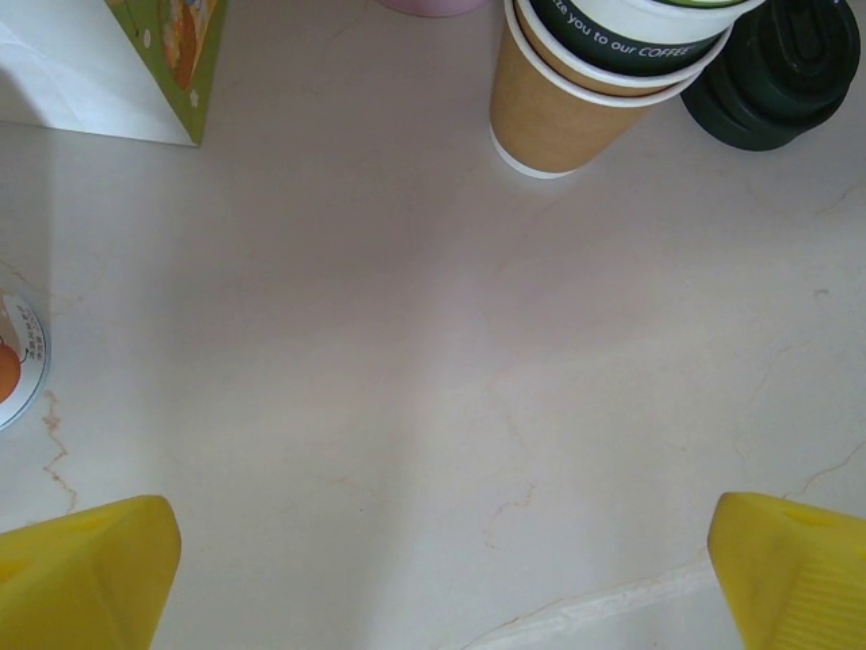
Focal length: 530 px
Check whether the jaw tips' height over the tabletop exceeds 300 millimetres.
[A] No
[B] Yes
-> A
